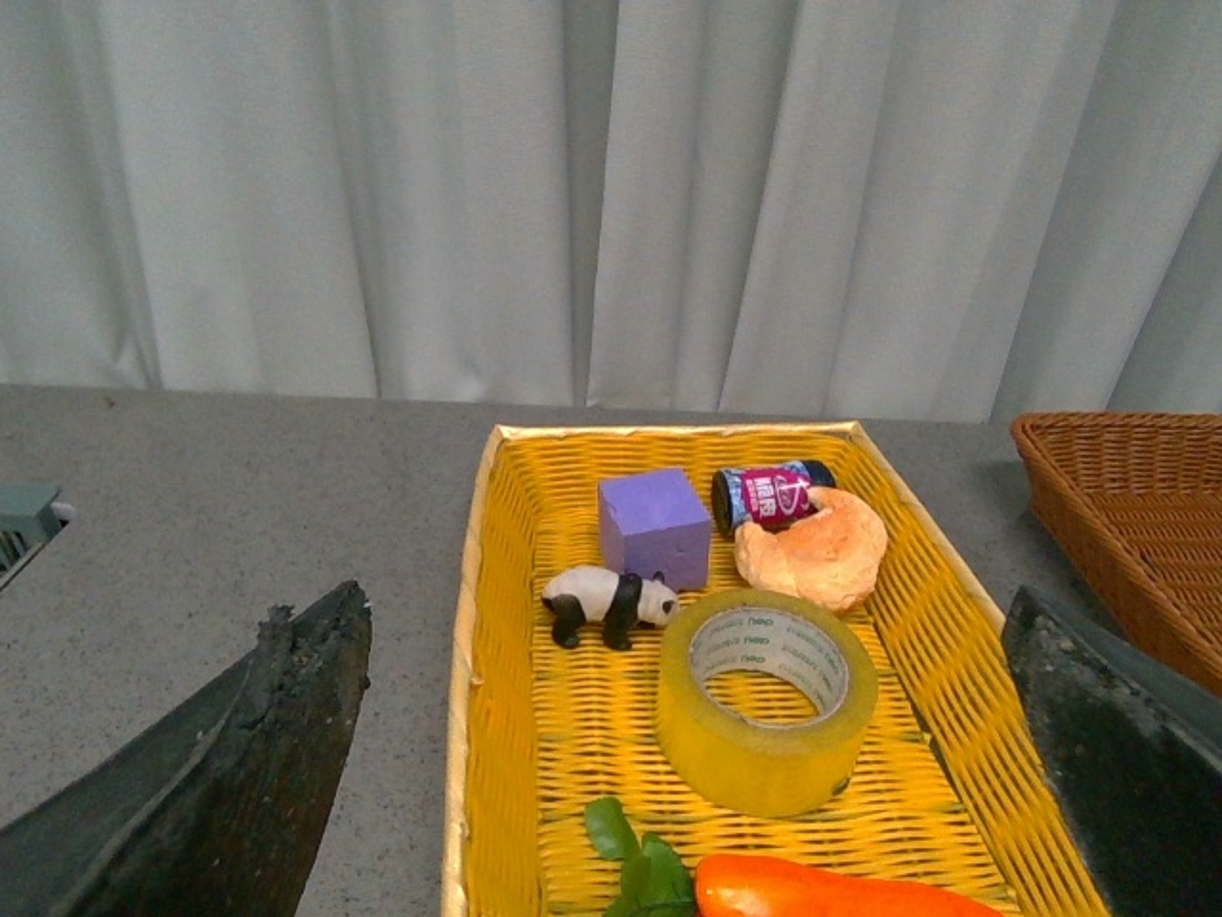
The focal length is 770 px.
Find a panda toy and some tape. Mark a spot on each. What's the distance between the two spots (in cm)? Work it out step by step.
Panda toy: pixel (587, 593), depth ≈ 43.9 cm
Tape: pixel (749, 765), depth ≈ 34.8 cm
Gap across the image ≈ 10.0 cm
Depth gap = 43.9 - 34.8 = 9.1 cm
Total distance = √(gap across the image² + depth gap²) = √(10.0² + 9.1²) = 13.5 cm
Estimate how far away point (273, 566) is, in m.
0.511
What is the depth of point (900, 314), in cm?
67.0
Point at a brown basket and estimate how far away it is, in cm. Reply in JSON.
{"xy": [1127, 486], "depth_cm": 61.7}
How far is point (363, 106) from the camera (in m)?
0.593
